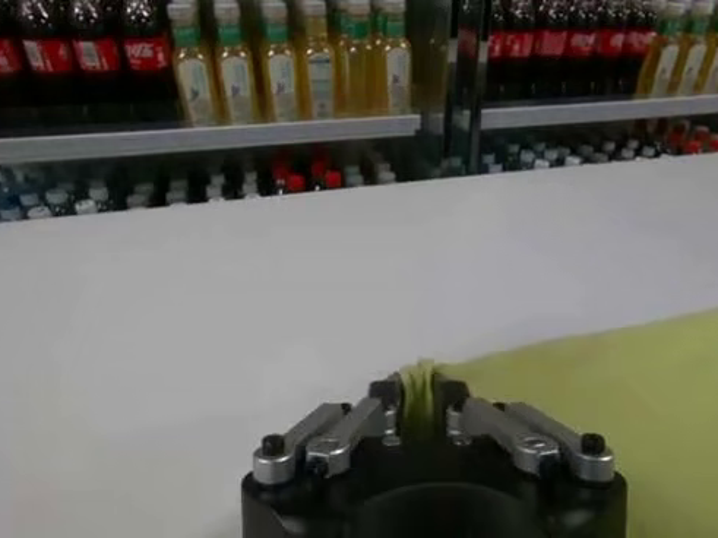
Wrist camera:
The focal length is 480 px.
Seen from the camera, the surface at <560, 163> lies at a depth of 114.0 centimetres.
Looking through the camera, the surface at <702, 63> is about 102.9 centimetres away.
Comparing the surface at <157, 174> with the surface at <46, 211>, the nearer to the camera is the surface at <46, 211>.
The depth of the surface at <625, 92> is 103.6 centimetres.
